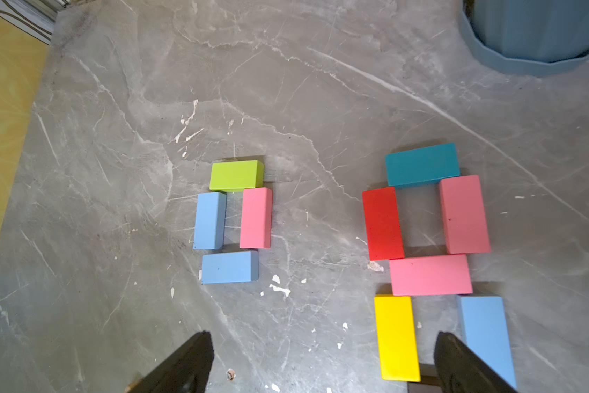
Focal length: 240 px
For the pink block at [428, 275], what's the left/right correction for the gripper in inches? Use signs: + is right. Answer: 3.5
How much lateral travel brings the tool tip in line with the sky blue side block at [210, 219] in inches? Use signs: + is right. Answer: -4.8
How far back from the lens is the sky blue side block at [210, 219] in inches? Answer: 10.3
What's the along-axis gap between the gripper tips and the pink block at [428, 275] in inches? Answer: 3.5
